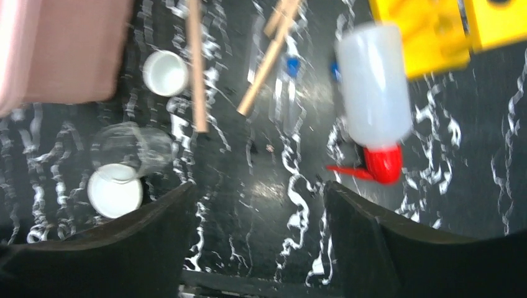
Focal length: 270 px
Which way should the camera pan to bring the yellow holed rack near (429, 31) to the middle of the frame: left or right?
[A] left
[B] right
B
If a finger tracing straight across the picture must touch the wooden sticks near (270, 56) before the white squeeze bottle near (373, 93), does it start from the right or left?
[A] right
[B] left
B
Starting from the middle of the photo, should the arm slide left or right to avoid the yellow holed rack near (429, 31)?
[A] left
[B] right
A
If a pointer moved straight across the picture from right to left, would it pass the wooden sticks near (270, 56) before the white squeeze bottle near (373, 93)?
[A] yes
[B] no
B
